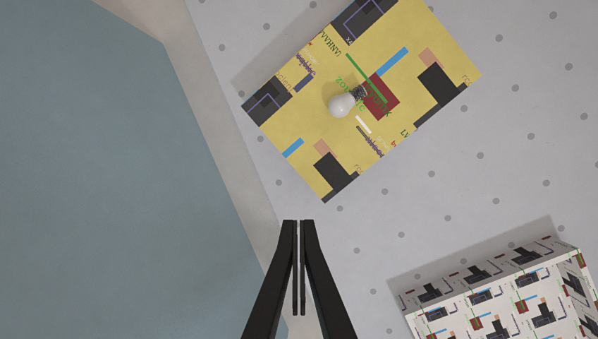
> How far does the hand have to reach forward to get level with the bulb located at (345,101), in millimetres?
163 mm
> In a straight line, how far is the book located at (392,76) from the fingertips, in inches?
8.4 in
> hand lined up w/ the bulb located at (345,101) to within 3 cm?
no
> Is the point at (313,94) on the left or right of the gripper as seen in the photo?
right
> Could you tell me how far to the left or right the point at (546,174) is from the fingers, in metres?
0.287 m to the right
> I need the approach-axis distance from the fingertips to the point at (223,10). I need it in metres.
0.274 m
